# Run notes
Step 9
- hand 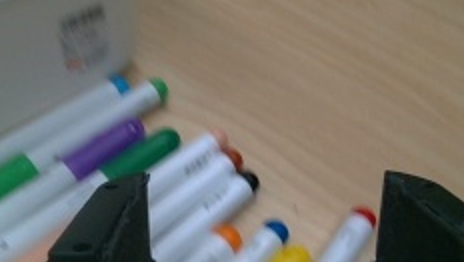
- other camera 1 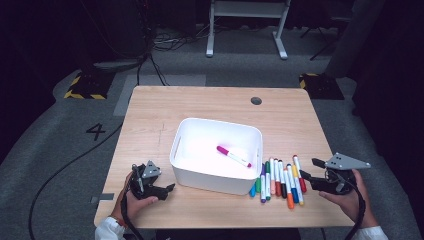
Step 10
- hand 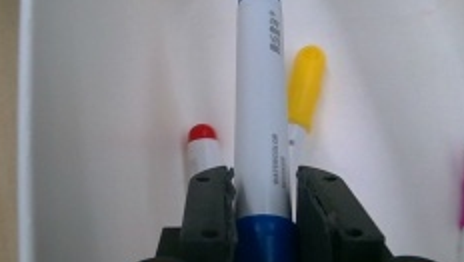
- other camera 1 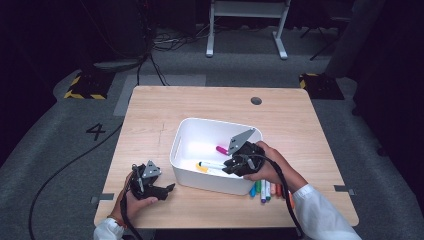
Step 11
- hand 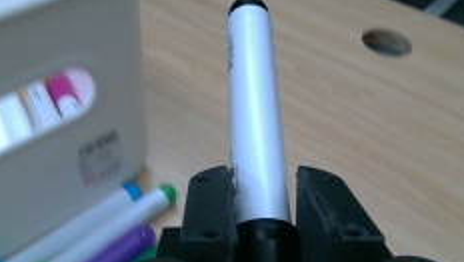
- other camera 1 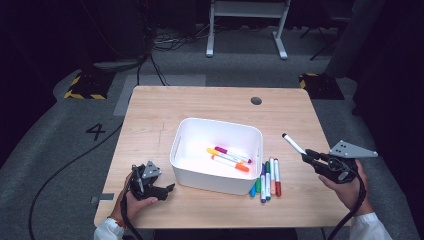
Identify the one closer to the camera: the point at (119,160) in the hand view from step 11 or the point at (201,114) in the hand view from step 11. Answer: point at (119,160) in the hand view from step 11
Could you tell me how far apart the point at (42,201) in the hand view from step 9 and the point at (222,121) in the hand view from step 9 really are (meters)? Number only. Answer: 0.111
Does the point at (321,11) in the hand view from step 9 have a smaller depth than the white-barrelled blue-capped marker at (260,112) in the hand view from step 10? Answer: No
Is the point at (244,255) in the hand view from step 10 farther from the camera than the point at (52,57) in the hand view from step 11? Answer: No
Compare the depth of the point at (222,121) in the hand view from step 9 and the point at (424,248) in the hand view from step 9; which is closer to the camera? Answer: point at (424,248) in the hand view from step 9
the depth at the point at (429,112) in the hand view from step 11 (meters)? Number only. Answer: 0.367
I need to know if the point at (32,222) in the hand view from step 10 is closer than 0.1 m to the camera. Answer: Yes
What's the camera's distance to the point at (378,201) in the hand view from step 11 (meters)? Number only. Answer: 0.296
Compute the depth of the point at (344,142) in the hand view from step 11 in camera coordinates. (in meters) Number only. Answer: 0.334
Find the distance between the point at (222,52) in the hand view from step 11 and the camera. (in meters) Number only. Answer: 0.409
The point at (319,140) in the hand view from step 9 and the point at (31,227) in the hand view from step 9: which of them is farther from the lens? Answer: point at (319,140) in the hand view from step 9
